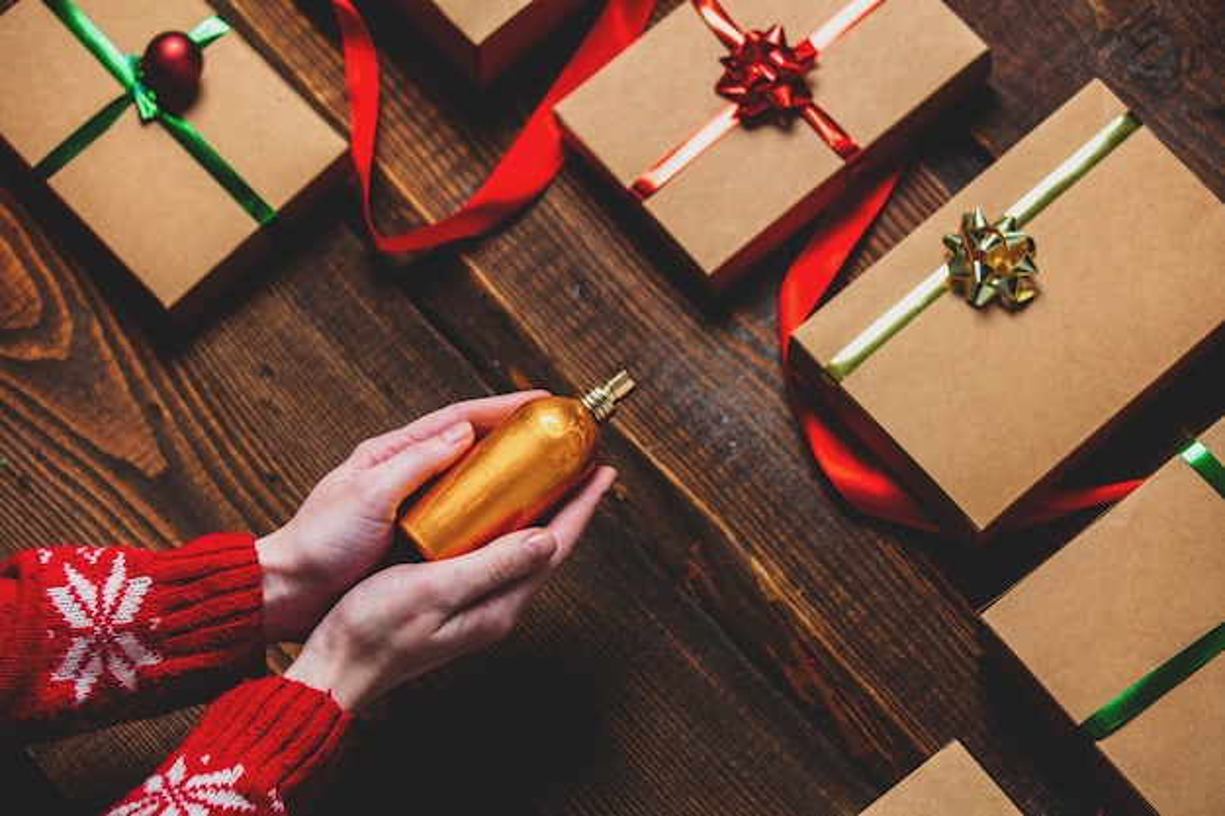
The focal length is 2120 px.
range to the red ribbon bow seen at <768, 75>: 111cm
the gold foil bow seen at <991, 261> observed depth: 108cm
straight-line distance the red ribbon bow seen at <768, 75> to the green ribbon seen at <1010, 216>: 15cm
depth at the gold perfume bottle seen at <513, 472>: 102cm
point-to-point distance the gold perfume bottle seen at <513, 472>–the gold foil bow seen at <991, 261>: 27cm
camera range to the green ribbon seen at <1010, 216>: 109cm
